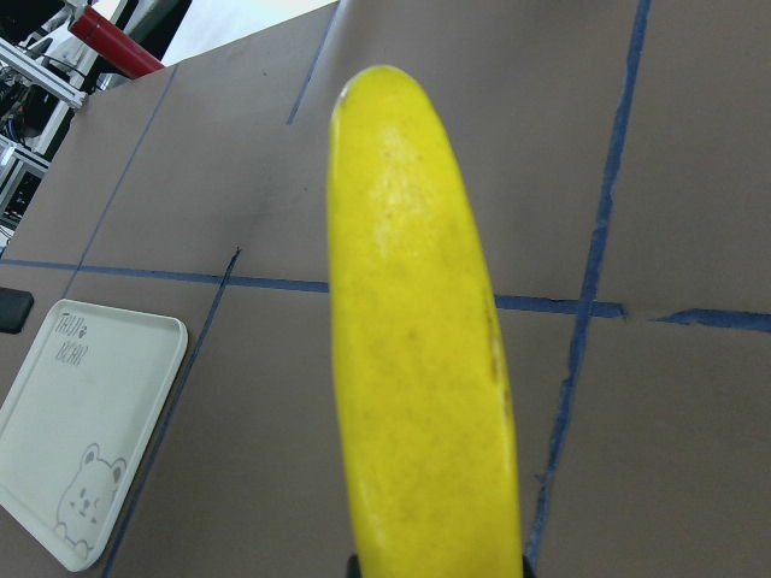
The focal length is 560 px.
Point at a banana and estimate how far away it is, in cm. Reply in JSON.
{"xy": [422, 382], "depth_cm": 11.6}
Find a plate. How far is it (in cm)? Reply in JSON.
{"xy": [87, 396], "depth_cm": 69.0}
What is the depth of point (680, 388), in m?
0.31
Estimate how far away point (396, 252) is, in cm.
12.3
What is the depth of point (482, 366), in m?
0.12
